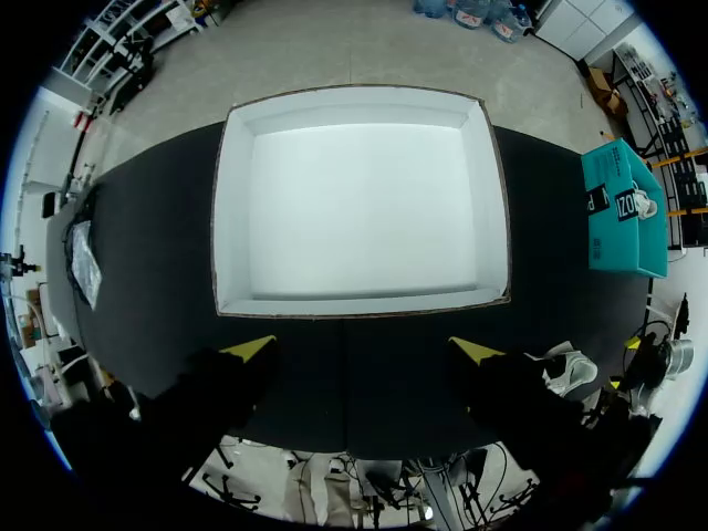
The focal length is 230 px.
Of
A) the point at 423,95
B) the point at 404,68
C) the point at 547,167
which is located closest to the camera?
the point at 423,95

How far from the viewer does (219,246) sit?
264mm

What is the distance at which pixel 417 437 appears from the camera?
0.36 meters

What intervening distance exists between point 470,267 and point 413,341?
15.1 centimetres

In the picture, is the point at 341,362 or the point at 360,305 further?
the point at 341,362

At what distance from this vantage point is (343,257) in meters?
0.35

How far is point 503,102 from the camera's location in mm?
424

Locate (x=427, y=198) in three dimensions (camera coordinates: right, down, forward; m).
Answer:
(0.107, -0.097, 0.346)

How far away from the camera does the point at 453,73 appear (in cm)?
44.2

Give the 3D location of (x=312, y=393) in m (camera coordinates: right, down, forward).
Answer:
(-0.082, 0.234, 0.358)

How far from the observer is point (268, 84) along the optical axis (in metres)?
0.46

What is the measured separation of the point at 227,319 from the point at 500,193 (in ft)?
1.55

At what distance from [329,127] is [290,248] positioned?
0.21 metres

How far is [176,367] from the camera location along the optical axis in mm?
363

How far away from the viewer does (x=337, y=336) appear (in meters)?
0.35

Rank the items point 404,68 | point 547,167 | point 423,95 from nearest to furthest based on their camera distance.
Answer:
point 423,95 < point 547,167 < point 404,68

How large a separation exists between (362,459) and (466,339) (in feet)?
1.11

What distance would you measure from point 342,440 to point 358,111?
0.59 m

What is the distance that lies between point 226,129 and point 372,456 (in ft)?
2.10

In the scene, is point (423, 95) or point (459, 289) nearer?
point (423, 95)

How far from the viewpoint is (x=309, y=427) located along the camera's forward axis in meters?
0.36

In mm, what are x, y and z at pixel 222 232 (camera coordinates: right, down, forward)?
(-181, -37, 272)

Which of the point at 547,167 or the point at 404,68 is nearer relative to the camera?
the point at 547,167
